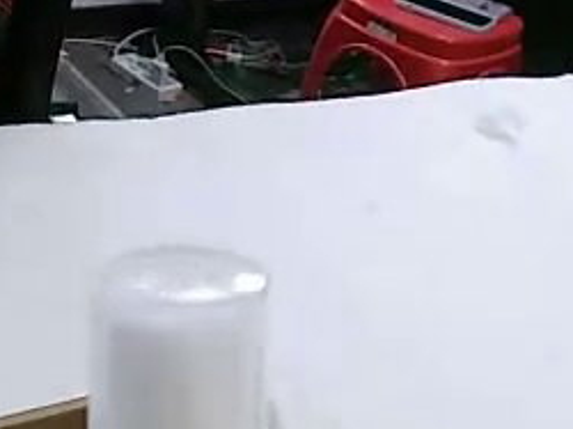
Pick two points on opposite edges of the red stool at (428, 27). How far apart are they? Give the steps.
Physical span ≈ 30.6 cm
Edges: (320, 40), (518, 18)
Span in the image = √((518 - 320)² + (40 - 18)²) = 199 px
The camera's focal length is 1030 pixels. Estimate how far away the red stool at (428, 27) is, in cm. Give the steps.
Distance = focal length × physical span / span in the image = 1030 × 30.6 / 199 = 158.4 cm
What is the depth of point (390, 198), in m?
0.49
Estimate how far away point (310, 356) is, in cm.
38.3
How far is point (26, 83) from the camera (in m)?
0.68
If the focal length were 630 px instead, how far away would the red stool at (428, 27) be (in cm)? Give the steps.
Distance = focal length × physical span / span in the image = 630 × 30.6 / 199 = 96.9 cm
